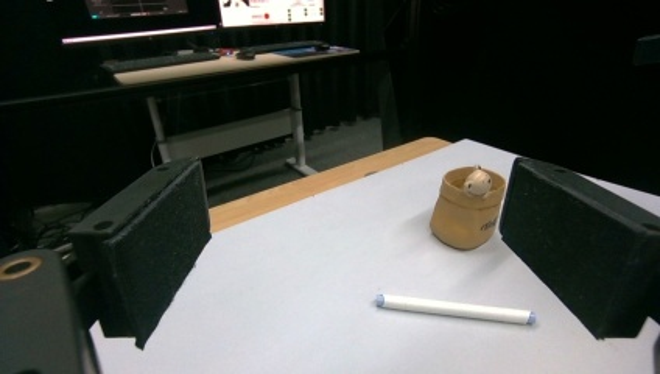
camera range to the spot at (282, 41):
7.5 ft
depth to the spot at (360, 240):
1.5 ft
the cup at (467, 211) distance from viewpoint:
1.3 ft
